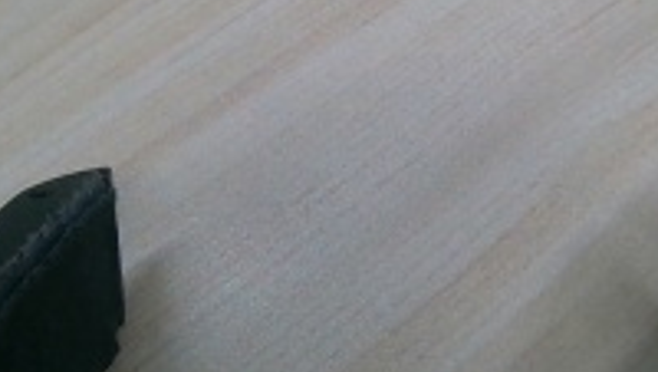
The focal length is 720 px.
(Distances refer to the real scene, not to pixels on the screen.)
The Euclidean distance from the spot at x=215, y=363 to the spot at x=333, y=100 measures 4.9 centimeters.
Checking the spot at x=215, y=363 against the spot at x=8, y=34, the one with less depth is the spot at x=215, y=363.
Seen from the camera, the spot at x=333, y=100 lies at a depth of 12.5 centimeters.
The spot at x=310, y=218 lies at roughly 11.6 centimeters from the camera.
